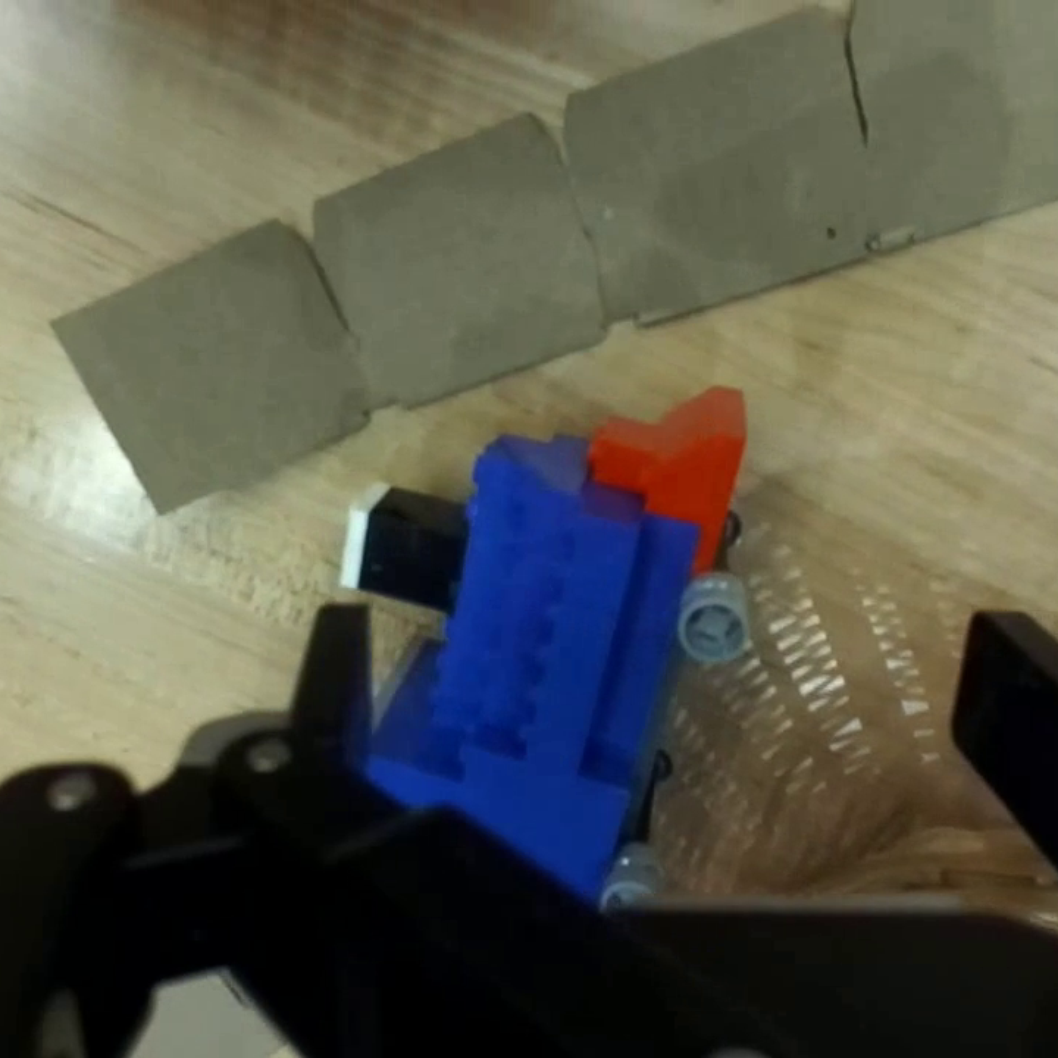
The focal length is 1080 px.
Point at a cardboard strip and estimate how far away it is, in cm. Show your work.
Position in the image: (456, 254)
Endpoints: (340, 304), (578, 223)
Span in the image = sqrt((578 - 340)^2 + (304 - 223)^2) = 251 px
Real span ≈ 4.9 cm
Distance = focal length * real span / span in the image = 1080 * 4.9 / 251 = 21.1 cm
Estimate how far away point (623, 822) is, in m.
0.19
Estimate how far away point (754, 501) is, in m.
0.22
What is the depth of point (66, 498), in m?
0.24
